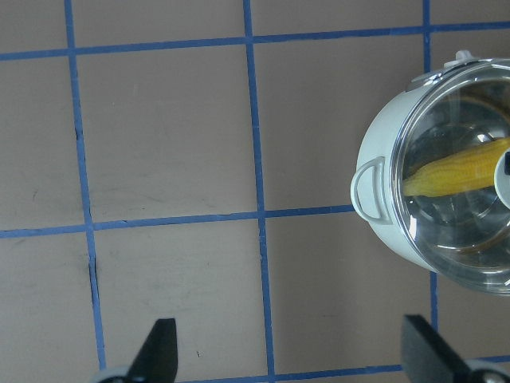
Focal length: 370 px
What distance lies between the lid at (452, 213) and the tips of the gripper? (in cm) Say it as you would aloud. thirty-nine centimetres
Would a 58 centimetres advance of the TCP along its approach vector fall short of the corn? Reply YES or NO. NO
Before approaching the corn, how far must I move horizontally and vertically to be lined up? (in cm) Say it as you would aloud. twenty-three centimetres right; five centimetres up
